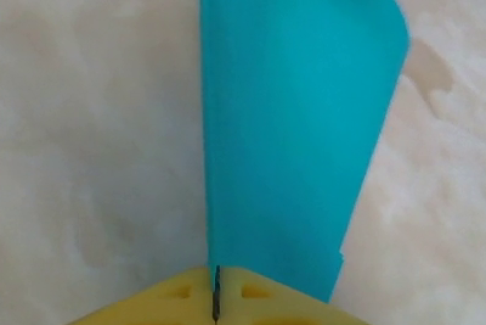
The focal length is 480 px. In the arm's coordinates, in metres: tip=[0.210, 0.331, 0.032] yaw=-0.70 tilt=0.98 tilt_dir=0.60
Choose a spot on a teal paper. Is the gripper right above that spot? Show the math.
Teal paper: pixel (305, 39)
Spot straight below the gripper: (178, 305)
Gap right in the picture ≈ 0.037 m
Gap up in the picture ≈ 0.081 m
Picture right, in the arm's axes = (cos(yaw), sin(yaw)) = (cos(-0.70), sin(-0.70)) = (0.765, -0.644)
Picture up, in the arm's axes = (-sin(yaw), cos(yaw)) = (0.644, 0.765)
Move = gap right × picture right + gap up × picture up = 0.037 × (0.765, -0.644) + 0.081 × (0.644, 0.765) = (0.080, 0.038) m
Goal = tip + move = (0.210, 0.331) + (0.080, 0.038) = (0.290, 0.369) m
Distance to move = √(0.080² + 0.038²) = 0.089 m
Lined up (within 0.02 m)? 0.089 ≥ 0.02, so no
